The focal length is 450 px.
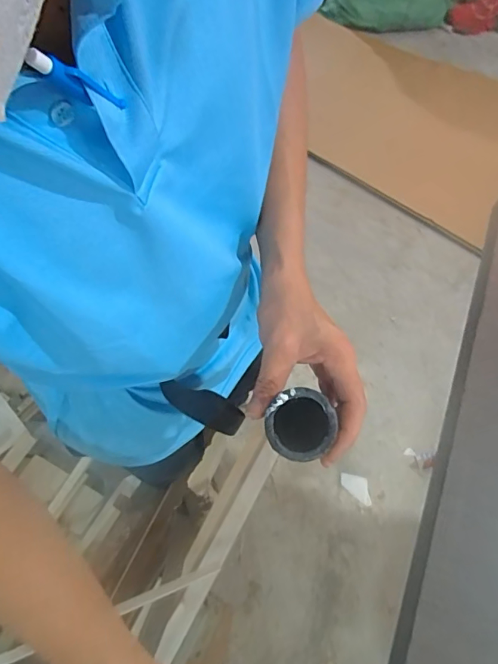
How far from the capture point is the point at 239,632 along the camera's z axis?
1157mm

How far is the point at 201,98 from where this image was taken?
27.8cm

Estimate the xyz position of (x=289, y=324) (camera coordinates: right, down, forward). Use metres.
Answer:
(0.034, -0.006, 0.375)

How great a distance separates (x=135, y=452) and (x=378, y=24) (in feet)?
7.97

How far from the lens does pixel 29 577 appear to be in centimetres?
36.6

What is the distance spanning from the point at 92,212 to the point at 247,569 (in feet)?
3.99

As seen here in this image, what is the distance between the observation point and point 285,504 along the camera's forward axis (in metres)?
1.34

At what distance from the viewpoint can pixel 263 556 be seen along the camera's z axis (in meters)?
1.26

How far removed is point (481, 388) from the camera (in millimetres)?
481

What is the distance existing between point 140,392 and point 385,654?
108.1 centimetres

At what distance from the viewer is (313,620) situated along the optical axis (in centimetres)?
118.6

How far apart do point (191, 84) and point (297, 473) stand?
127.5cm

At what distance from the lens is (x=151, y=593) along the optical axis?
2.782 ft

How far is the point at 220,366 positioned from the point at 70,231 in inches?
12.38

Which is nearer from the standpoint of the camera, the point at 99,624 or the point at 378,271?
the point at 99,624

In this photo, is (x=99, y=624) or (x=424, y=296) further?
(x=424, y=296)

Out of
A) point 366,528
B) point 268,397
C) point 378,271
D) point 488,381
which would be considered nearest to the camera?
point 268,397

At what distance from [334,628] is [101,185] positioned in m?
1.29

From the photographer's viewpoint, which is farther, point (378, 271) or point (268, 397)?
point (378, 271)

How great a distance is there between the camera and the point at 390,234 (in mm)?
1779

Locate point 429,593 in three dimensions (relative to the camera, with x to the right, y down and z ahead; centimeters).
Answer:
(15.4, 22.3, 38.5)

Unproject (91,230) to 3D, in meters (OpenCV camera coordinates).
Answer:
(-0.095, -0.061, 0.271)

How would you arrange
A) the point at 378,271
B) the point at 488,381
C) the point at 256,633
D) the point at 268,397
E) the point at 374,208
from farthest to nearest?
the point at 374,208 > the point at 378,271 > the point at 256,633 > the point at 488,381 > the point at 268,397
